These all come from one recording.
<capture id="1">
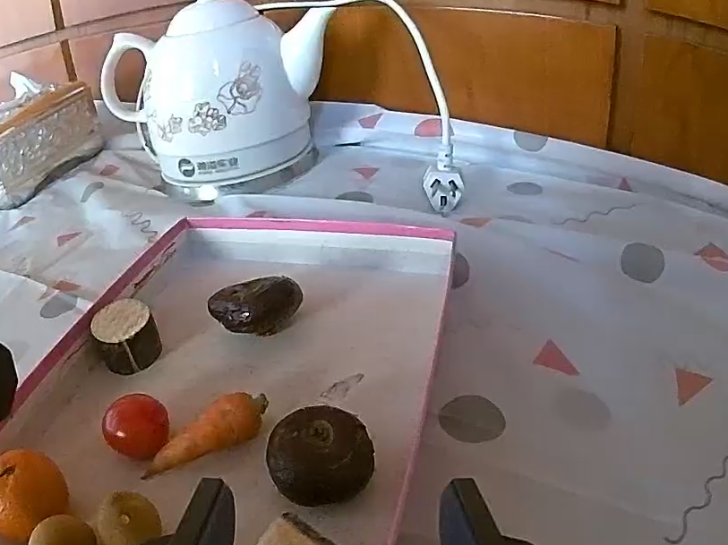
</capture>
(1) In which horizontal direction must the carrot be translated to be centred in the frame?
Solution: right
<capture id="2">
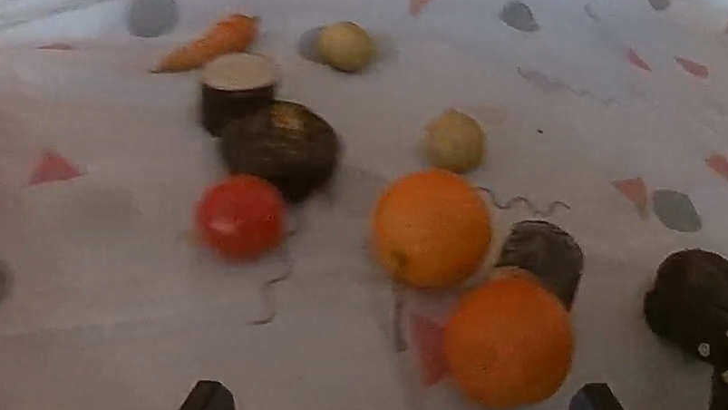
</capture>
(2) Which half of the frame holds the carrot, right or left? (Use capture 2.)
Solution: left
